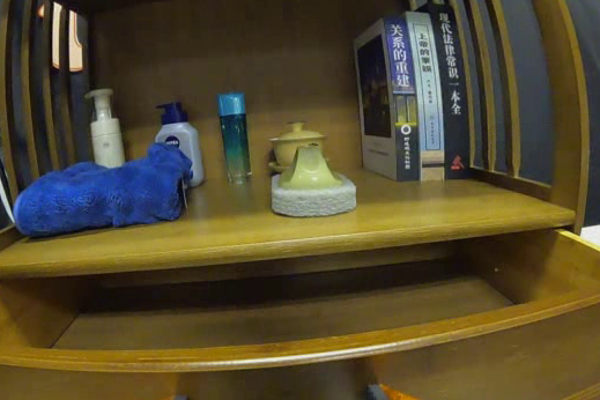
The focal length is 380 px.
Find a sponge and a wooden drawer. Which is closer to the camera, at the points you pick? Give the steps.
Sponge: pixel (306, 200), depth ~ 31.8 cm
Wooden drawer: pixel (502, 324), depth ~ 13.4 cm
Compare the depths: 13.4 < 31.8
Closer: wooden drawer
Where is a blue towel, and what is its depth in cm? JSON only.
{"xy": [86, 197], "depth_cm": 30.6}
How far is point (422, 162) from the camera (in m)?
0.441
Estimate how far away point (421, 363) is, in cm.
13.6
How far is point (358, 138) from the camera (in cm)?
59.1
